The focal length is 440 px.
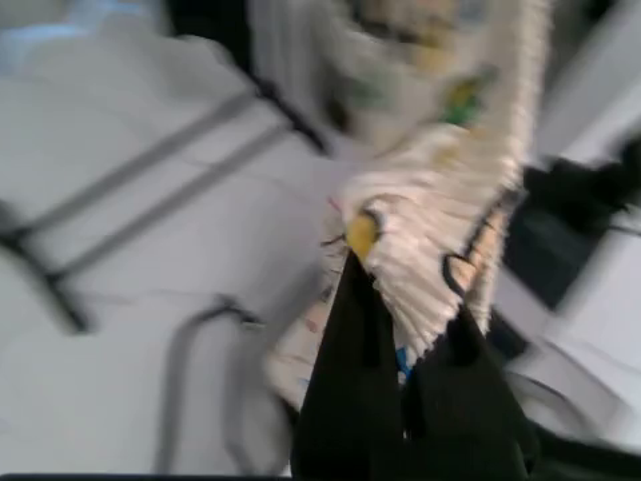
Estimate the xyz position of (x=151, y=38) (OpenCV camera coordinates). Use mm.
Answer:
(-480, -579, 1269)

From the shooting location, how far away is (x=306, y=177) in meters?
1.136

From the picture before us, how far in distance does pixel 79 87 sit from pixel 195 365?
0.809 metres

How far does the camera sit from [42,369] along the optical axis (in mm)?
929

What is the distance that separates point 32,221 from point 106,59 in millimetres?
496

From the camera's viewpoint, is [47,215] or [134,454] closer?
[134,454]

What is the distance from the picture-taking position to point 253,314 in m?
0.995

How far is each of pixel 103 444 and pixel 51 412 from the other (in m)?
0.126

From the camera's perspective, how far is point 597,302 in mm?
1045

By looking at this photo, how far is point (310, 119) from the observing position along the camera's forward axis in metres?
1.201

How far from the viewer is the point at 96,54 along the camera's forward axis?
123.4 centimetres

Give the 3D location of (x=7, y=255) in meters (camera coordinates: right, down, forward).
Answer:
(-0.701, 0.035, 1.014)

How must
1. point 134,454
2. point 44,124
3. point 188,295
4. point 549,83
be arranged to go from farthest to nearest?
point 549,83
point 44,124
point 188,295
point 134,454

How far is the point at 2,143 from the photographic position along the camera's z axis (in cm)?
111.7

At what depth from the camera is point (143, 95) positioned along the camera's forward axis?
3.934 feet

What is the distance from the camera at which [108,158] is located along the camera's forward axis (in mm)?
1123

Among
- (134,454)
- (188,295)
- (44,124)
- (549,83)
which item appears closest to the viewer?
(134,454)

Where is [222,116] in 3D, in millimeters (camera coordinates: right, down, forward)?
(-262, -333, 1192)

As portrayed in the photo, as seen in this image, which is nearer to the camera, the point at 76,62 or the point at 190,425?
the point at 190,425

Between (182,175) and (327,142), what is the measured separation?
0.385 m

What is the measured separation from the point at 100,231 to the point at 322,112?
63.5 cm

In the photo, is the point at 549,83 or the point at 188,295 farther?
the point at 549,83

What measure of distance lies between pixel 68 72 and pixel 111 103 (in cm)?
15.5
